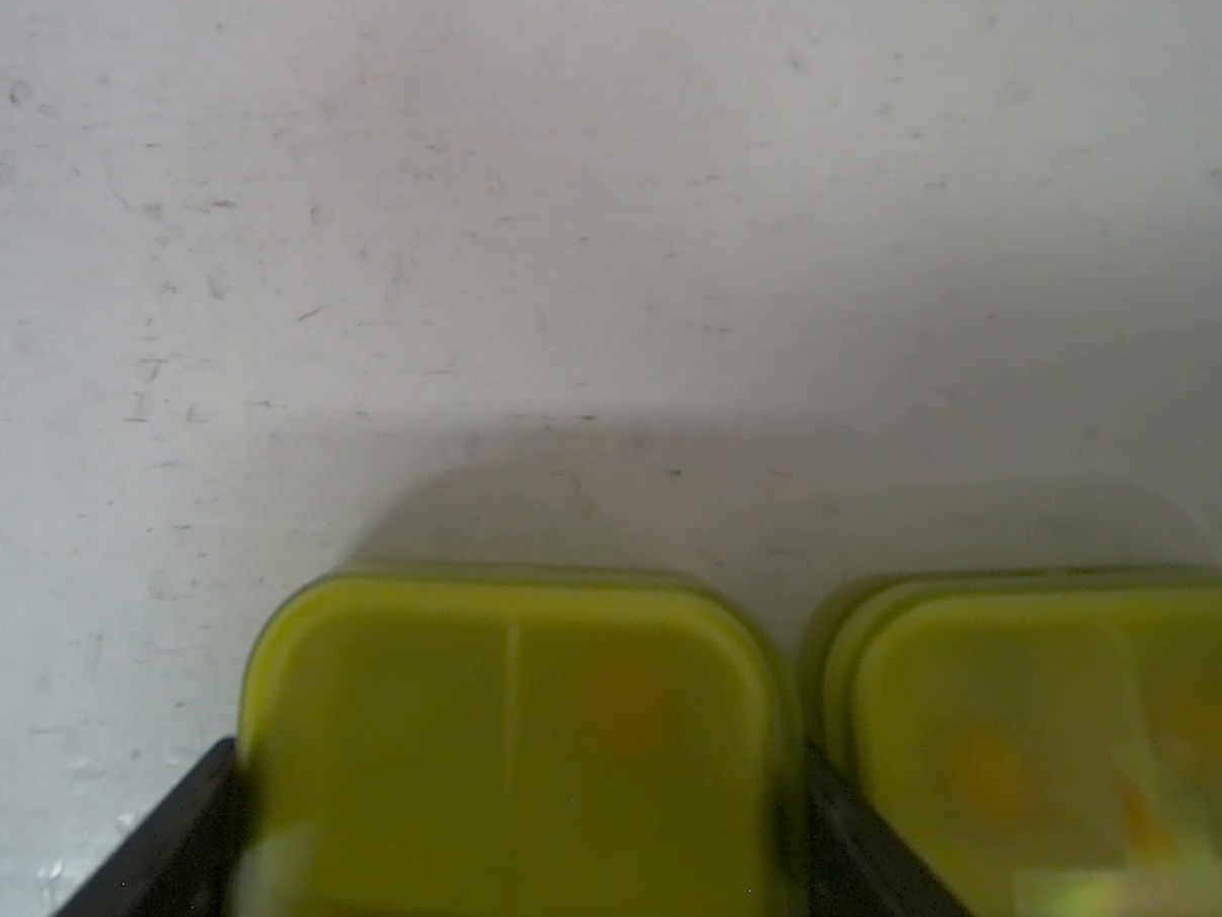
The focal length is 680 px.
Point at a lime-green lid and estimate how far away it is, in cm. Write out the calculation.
Location: (520, 758)
Edges: (252, 784), (795, 784)
Size in the image = 795 - 252 = 543 px
Physical size ≈ 6.7 cm
Distance from the camera = focal length · physical size / size in the image = 680 · 6.7 / 543 = 8.4 cm
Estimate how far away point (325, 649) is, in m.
0.086
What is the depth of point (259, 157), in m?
0.117
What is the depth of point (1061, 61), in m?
0.115
